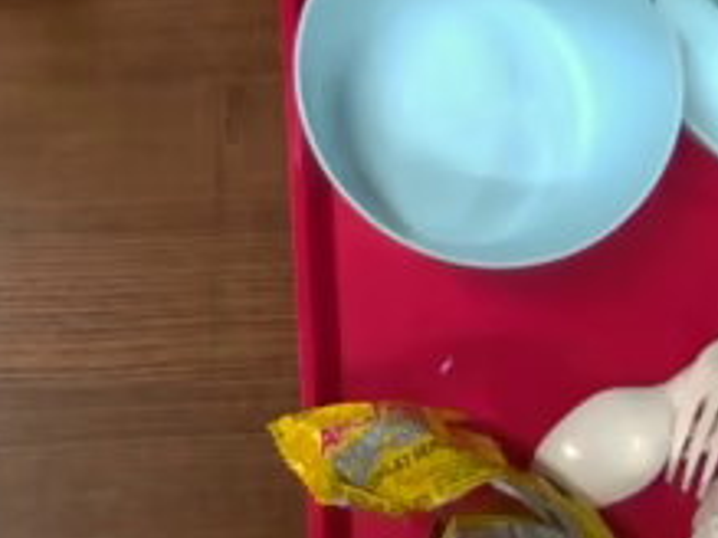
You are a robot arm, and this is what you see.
From the lens, pixel [480, 129] is about 14.4 in away.
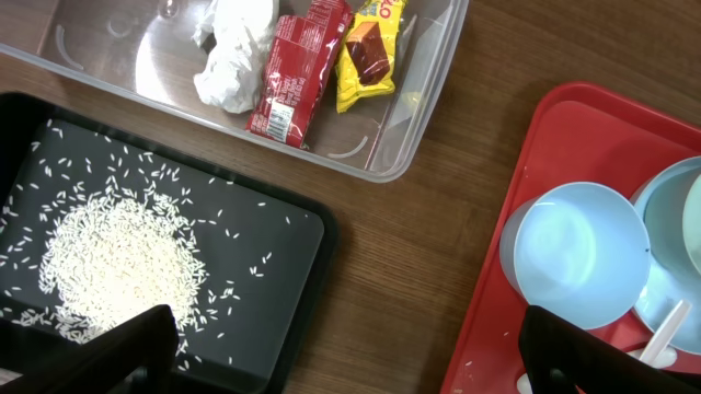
From the lens, pixel [602, 177] is about 13.2 in away.
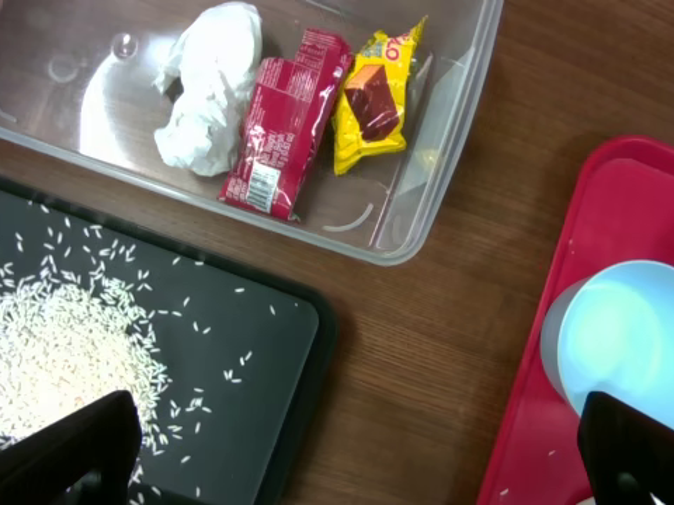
From the lens, pixel [344, 171] is about 12.4 in away.
